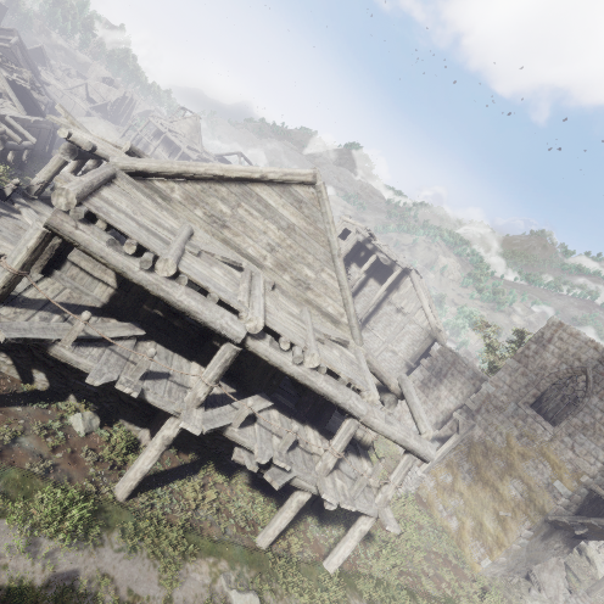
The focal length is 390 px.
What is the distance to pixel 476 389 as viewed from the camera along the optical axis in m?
22.6

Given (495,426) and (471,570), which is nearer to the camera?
(471,570)

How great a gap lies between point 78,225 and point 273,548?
10.1 meters

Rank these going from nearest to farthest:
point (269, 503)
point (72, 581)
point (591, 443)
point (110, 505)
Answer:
point (72, 581), point (110, 505), point (269, 503), point (591, 443)

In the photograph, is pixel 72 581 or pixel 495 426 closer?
pixel 72 581

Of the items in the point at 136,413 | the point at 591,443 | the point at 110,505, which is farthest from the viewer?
the point at 591,443

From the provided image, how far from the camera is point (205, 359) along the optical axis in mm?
10735

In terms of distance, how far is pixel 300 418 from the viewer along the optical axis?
1256 cm

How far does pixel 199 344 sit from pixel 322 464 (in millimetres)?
4785

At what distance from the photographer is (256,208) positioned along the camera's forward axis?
10.6 m

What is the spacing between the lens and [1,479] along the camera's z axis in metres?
7.58

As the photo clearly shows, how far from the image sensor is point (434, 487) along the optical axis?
2032 centimetres

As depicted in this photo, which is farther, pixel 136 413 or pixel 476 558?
pixel 476 558

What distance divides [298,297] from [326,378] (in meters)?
2.71

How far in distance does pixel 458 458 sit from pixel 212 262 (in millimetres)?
17286

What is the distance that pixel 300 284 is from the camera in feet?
37.7

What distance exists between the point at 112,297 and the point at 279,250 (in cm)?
462

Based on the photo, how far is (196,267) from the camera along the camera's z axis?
8.84 m

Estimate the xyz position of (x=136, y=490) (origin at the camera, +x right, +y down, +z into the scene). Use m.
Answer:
(-4.22, 4.81, 9.72)

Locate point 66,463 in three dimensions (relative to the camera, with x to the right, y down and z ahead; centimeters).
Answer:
(-560, 383, 900)

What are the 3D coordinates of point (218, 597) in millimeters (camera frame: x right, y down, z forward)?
(-1884, 6647, 8566)

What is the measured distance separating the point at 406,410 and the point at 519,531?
925 cm

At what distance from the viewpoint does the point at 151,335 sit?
34.4 feet
